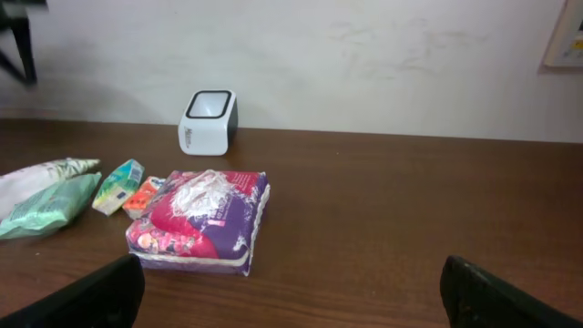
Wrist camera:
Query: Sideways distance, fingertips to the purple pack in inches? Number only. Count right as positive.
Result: -3.4
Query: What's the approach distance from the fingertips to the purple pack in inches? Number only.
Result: 6.5
